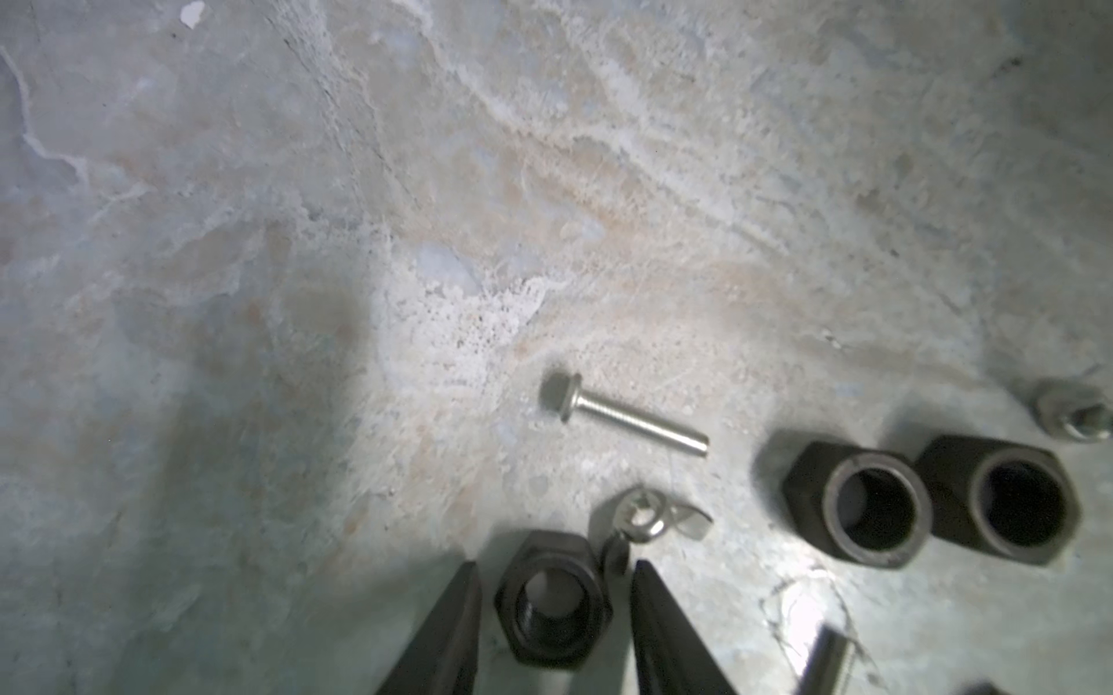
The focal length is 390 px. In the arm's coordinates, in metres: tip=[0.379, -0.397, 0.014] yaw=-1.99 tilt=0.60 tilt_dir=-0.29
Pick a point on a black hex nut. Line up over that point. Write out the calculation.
Black hex nut: at (552, 601)
Where the gripper would land: (552, 571)
Offset right in the image ≈ 0.001 m
Offset up in the image ≈ -0.006 m
Image right, in the arm's axes = (cos(yaw), sin(yaw)) = (cos(-1.99), sin(-1.99)) = (-0.407, -0.913)
Image up, in the arm's axes = (-sin(yaw), cos(yaw)) = (0.913, -0.407)
Move = offset right × image right + offset up × image up = 0.001 × (-0.407, -0.913) + (-0.006) × (0.913, -0.407) = (-0.006, 0.002) m
New position = tip + move = (0.379, -0.397) + (-0.006, 0.002) = (0.373, -0.395) m
Length of the move = √((-0.006)² + 0.002²) = 0.006 m
Lined up already (within 0.02 m)? 0.006 < 0.02, so yes
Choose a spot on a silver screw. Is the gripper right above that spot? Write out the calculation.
Silver screw: at (626, 414)
Where the gripper would land: (552, 571)
Offset right in the image ≈ 0.019 m
Offset up in the image ≈ 0.035 m
Image right, in the arm's axes = (cos(yaw), sin(yaw)) = (cos(-1.99), sin(-1.99)) = (-0.407, -0.913)
Image up, in the arm's axes = (-sin(yaw), cos(yaw)) = (0.913, -0.407)
Move = offset right × image right + offset up × image up = 0.019 × (-0.407, -0.913) + 0.035 × (0.913, -0.407) = (0.024, -0.032) m
New position = tip + move = (0.379, -0.397) + (0.024, -0.032) = (0.403, -0.429) m
Length of the move = √(0.024² + (-0.032)²) = 0.040 m
Lined up (within 0.02 m)? 0.040 ≥ 0.02, so no
